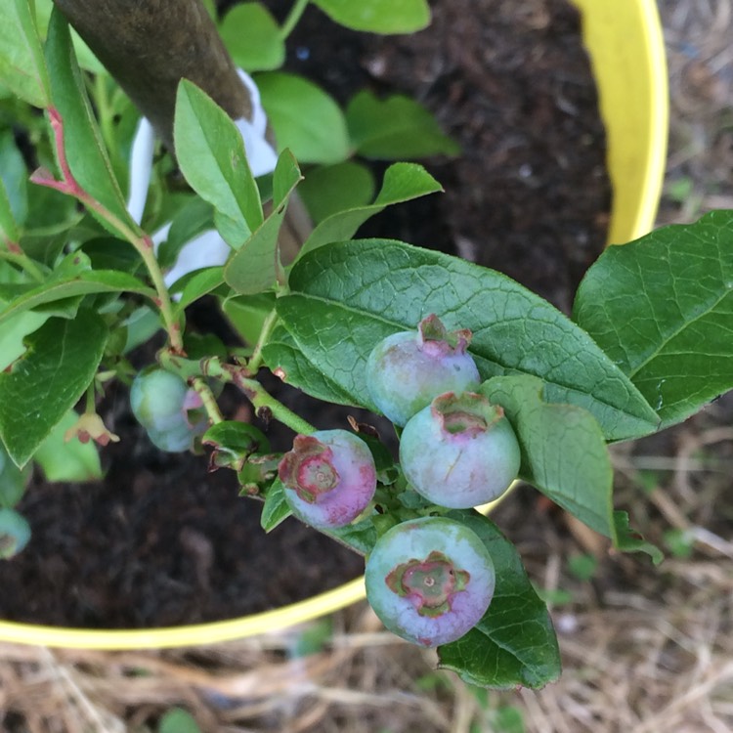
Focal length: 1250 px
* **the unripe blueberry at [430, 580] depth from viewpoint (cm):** 13.0
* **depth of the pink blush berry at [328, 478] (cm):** 13.6
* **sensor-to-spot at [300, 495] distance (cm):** 13.7
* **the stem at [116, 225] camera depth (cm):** 17.4
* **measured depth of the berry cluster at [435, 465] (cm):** 13.0
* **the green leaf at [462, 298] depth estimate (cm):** 15.0
